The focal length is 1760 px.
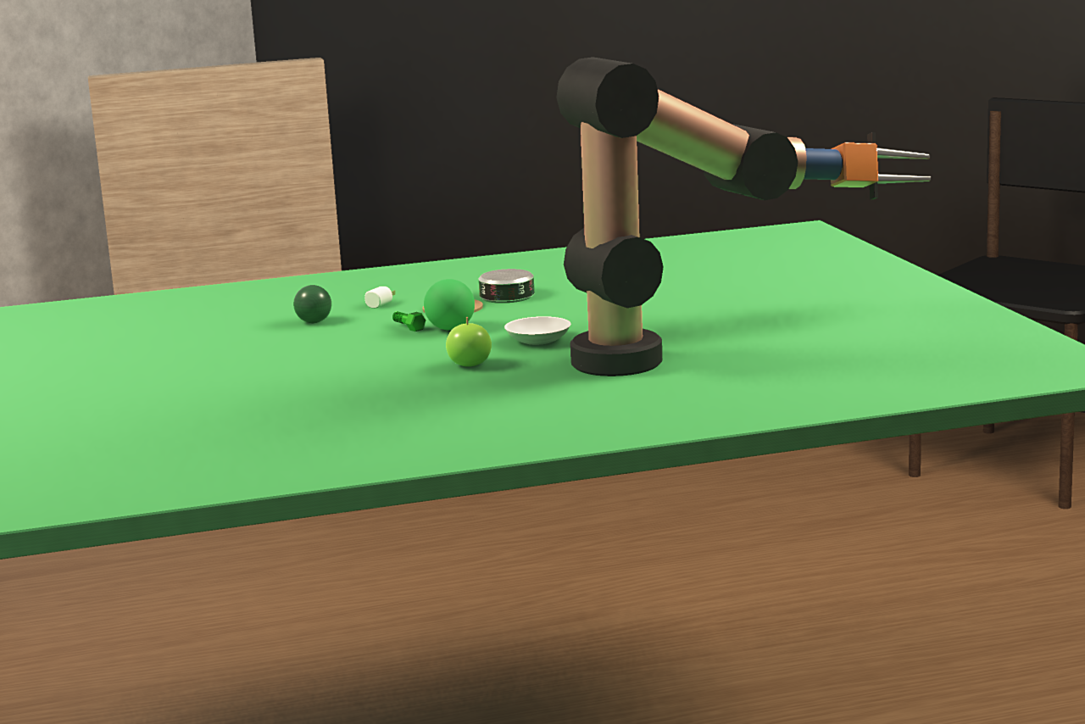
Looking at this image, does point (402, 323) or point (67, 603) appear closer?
point (402, 323)

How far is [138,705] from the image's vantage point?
10.724ft

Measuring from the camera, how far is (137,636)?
3.564 m

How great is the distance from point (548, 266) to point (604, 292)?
25.86 inches

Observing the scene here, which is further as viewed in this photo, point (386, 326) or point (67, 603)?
point (67, 603)

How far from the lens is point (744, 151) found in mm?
2374

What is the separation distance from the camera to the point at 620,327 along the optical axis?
2.288m

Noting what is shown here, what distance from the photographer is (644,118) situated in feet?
7.264

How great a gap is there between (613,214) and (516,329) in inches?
11.98

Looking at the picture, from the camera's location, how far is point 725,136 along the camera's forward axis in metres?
2.347

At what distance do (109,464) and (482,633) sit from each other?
155.4cm

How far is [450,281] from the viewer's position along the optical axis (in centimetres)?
252.1

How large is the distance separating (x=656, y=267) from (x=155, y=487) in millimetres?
707

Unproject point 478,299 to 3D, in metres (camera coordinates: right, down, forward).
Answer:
(-0.098, -0.096, 2.707)

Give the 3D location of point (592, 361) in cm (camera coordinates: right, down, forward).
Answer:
(6.5, -0.1, 228.4)

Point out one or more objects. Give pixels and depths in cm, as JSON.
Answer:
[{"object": "can", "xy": [506, 286], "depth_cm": 266.6}]

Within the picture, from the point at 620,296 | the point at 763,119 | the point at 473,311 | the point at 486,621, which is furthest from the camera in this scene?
the point at 763,119

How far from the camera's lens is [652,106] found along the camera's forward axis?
2.215 metres
